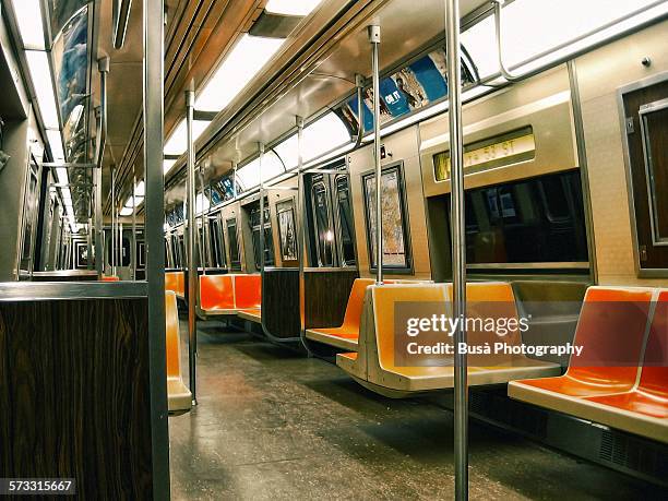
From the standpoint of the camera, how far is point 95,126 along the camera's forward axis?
25.0ft

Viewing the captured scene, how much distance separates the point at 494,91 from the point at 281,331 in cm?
406

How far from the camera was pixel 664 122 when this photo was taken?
328 cm

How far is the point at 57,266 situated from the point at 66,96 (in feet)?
27.3

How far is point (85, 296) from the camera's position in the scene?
1492mm

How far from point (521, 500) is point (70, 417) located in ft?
7.28

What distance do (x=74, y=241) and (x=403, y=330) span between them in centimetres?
2903

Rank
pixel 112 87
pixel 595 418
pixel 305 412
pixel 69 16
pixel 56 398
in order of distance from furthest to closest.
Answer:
pixel 112 87 → pixel 305 412 → pixel 69 16 → pixel 595 418 → pixel 56 398

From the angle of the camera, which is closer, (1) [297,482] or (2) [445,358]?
(1) [297,482]

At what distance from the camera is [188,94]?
5336mm

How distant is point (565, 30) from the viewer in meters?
3.80

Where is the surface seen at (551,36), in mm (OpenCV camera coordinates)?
(1410, -1385, 3912)

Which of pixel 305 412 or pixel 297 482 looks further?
pixel 305 412

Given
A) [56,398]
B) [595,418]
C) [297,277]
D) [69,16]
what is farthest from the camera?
[297,277]

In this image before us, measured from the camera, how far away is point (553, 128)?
3990mm

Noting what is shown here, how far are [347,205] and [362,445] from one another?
3.94m

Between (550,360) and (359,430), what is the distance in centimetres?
140

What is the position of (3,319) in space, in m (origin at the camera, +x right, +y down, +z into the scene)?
(-0.79, 0.16, 1.45)

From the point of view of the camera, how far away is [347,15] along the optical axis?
12.4 feet

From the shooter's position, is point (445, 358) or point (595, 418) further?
point (445, 358)

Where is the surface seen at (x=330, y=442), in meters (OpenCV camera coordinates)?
(-0.02, 1.23, 3.88)

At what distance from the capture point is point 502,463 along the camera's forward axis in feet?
11.4

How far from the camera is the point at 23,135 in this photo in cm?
538
